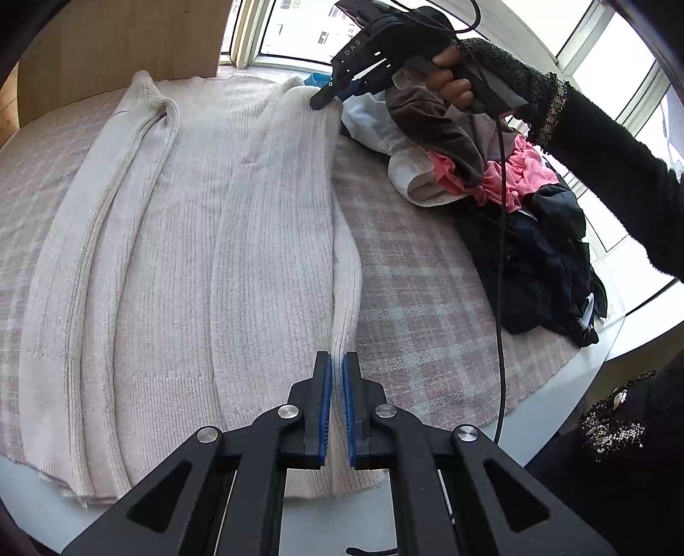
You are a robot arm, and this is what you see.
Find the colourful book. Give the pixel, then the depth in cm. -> No colourful book in this image
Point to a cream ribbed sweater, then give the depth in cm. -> (179, 265), 15.2 centimetres
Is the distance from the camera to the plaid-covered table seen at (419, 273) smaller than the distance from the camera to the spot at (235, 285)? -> No
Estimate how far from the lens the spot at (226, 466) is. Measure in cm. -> 6.5
